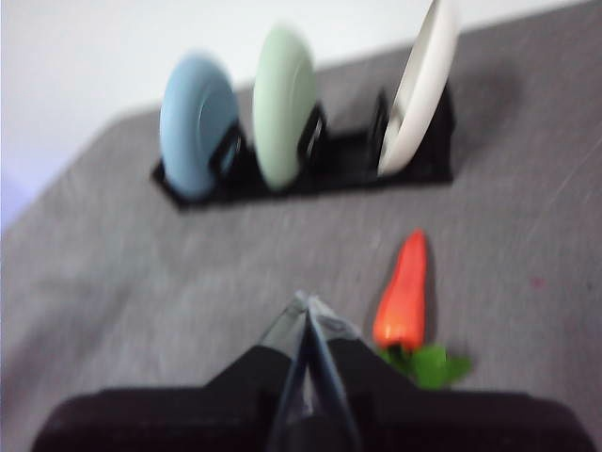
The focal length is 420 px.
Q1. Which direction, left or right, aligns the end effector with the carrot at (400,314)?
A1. right

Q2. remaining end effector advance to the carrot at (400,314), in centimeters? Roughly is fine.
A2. 18 cm

